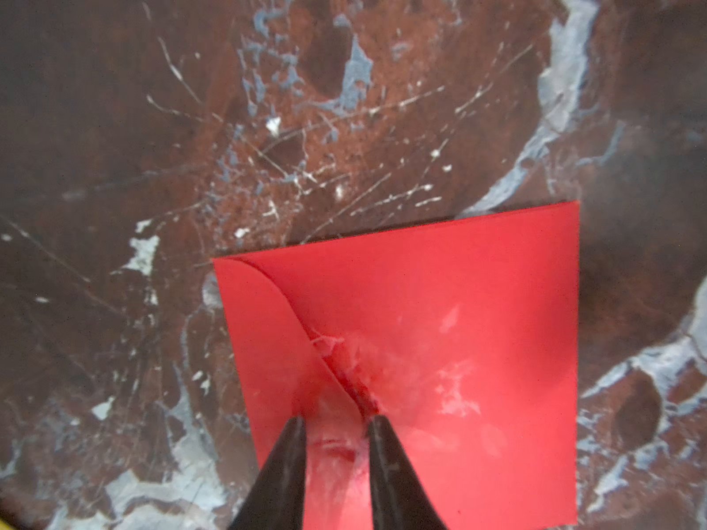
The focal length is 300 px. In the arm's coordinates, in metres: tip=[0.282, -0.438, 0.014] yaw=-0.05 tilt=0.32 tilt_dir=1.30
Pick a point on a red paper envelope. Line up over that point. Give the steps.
Red paper envelope: pixel (420, 324)
Where the gripper would land: (337, 427)
Offset right in the image ≈ 0.026 m
Offset up in the image ≈ 0.032 m
Image right, in the arm's axes = (cos(yaw), sin(yaw)) = (cos(-0.05), sin(-0.05)) = (0.999, -0.050)
Image up, in the arm's axes = (-sin(yaw), cos(yaw)) = (0.050, 0.999)
Move = offset right × image right + offset up × image up = 0.026 × (0.999, -0.050) + 0.032 × (0.050, 0.999) = (0.028, 0.031) m
New position = tip + move = (0.282, -0.438) + (0.028, 0.031) = (0.310, -0.407) m
Distance to move = √(0.028² + 0.031²) = 0.042 m
Lined up to begin with (within 0.02 m)? 0.042 ≥ 0.02, so no
